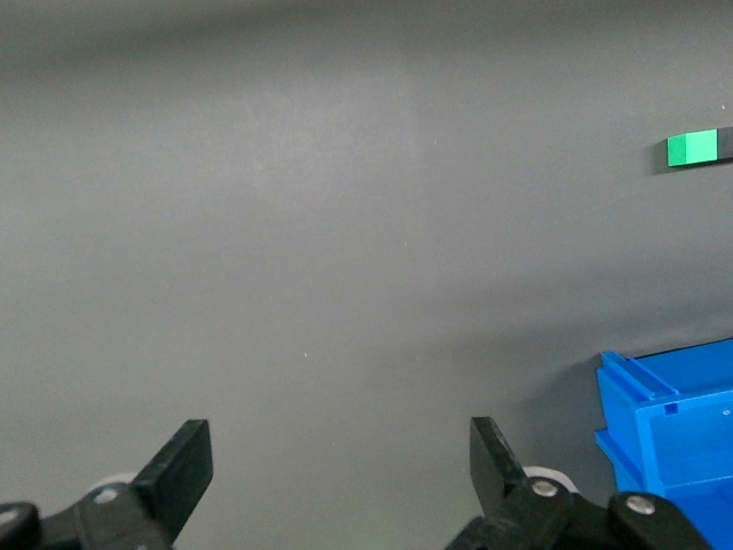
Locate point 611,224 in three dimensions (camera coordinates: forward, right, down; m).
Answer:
(0.568, 0.310, -0.072)

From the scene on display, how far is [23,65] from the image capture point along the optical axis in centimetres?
58.2

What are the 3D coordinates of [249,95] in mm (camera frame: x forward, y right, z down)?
(569, -156, -237)

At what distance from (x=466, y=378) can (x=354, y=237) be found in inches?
9.92

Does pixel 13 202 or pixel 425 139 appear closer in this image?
pixel 425 139

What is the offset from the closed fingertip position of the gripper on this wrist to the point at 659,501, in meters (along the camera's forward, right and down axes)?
(-0.068, 0.074, -0.014)

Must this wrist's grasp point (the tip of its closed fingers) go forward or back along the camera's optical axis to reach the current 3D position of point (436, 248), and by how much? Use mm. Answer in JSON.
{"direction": "forward", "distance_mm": 426}

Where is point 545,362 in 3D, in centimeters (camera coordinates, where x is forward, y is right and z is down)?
(61.1, 24.2, 11.4)

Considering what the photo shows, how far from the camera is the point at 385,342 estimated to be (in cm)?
62.2

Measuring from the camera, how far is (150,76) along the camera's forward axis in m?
0.573

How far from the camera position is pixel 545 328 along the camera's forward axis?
0.601 m

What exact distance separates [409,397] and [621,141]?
43.4 centimetres

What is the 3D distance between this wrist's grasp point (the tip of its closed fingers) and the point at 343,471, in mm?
554

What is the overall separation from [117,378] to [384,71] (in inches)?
22.94

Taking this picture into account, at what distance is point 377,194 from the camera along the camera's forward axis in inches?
22.91

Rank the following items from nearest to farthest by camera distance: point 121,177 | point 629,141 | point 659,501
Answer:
1. point 659,501
2. point 629,141
3. point 121,177

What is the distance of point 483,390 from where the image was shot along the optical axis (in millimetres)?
625

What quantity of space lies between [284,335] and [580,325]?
40.7 centimetres

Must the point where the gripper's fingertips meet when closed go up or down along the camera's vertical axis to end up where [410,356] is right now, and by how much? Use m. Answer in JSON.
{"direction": "down", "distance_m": 0.046}

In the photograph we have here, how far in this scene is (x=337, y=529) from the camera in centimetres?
69.1

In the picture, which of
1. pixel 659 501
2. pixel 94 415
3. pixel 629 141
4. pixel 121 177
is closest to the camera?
pixel 659 501

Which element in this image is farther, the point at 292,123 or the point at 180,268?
the point at 180,268

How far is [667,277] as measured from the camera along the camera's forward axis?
0.576m

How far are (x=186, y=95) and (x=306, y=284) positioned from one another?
0.292m

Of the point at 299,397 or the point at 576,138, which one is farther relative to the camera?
the point at 299,397

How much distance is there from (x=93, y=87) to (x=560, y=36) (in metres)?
0.598

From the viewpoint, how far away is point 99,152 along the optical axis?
1.962ft
